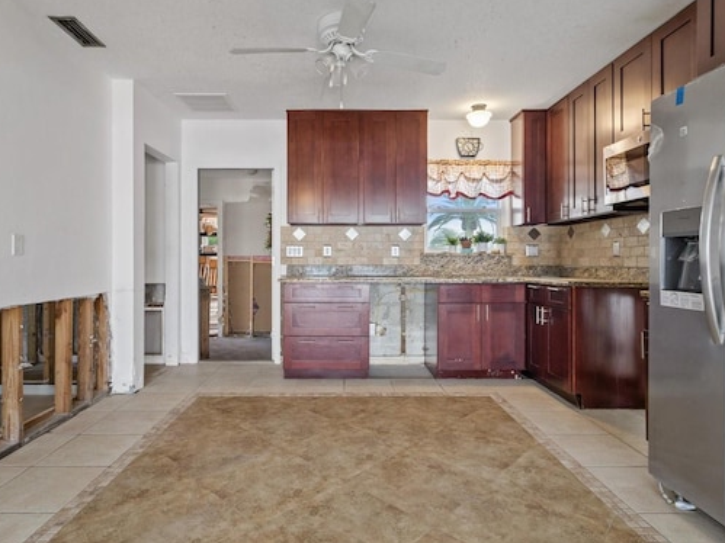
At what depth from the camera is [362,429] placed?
3073 millimetres

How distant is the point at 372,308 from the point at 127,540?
139 inches

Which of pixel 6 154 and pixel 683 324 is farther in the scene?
pixel 6 154

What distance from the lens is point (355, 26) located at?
2.49 metres

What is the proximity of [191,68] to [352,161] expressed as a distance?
1682mm

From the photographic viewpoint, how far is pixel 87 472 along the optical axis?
2.34 m

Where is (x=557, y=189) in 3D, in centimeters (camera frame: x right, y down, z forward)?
(173, -74, 450)

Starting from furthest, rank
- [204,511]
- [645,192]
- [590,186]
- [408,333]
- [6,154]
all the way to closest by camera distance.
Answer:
[408,333], [590,186], [645,192], [6,154], [204,511]

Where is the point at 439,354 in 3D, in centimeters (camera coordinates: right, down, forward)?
(68, 75, 443)

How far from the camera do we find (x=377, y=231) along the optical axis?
506 centimetres

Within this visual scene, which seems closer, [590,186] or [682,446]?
[682,446]

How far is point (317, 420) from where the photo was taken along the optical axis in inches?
127

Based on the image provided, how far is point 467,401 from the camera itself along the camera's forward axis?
3756mm

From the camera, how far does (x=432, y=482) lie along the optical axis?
2336 millimetres

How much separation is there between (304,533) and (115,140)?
3312 millimetres

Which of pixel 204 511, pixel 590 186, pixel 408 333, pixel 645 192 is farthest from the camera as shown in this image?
pixel 408 333

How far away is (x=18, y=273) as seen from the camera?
8.66 ft

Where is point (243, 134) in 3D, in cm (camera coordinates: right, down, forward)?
(-125, -144, 499)

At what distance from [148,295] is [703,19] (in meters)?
4.84

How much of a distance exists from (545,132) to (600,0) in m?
2.04

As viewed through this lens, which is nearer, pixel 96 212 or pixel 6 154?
pixel 6 154

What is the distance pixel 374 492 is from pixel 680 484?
4.11 feet

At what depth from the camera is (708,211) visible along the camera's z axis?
1835 mm
